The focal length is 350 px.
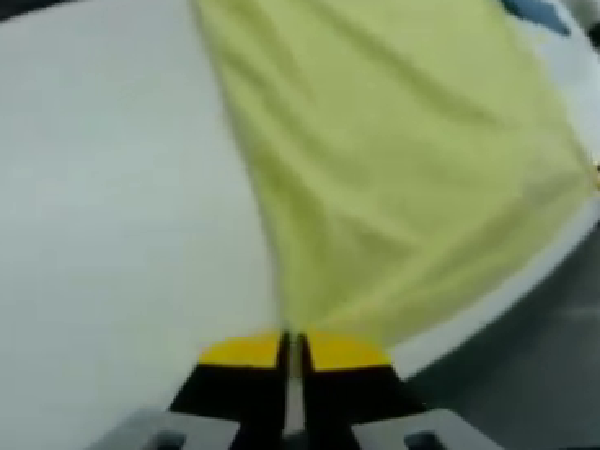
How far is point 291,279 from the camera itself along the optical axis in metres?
0.148

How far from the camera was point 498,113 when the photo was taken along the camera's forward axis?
22.9cm

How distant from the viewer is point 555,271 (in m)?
0.217

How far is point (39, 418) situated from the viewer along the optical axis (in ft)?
0.320

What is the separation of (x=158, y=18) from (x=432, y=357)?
0.792 ft

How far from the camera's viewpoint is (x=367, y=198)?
0.169m

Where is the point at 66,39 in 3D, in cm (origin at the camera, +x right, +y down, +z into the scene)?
(-13.1, -9.9, 14.0)

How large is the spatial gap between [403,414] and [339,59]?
0.614 ft

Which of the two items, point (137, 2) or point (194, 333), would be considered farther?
point (137, 2)

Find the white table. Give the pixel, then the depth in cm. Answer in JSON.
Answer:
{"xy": [0, 227], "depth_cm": 11.1}

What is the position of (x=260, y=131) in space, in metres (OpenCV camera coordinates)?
(-0.019, -0.044, 0.160)

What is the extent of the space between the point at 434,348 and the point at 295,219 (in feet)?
0.329

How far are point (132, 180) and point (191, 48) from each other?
8.2 centimetres

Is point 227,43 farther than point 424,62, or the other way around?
point 424,62

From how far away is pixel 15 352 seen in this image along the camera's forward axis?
101 millimetres

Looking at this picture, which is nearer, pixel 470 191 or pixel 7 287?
pixel 7 287

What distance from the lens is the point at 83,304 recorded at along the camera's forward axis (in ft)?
0.390

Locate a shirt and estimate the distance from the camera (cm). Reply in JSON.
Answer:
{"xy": [392, 97], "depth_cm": 19.5}

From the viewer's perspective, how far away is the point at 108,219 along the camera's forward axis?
0.429 feet
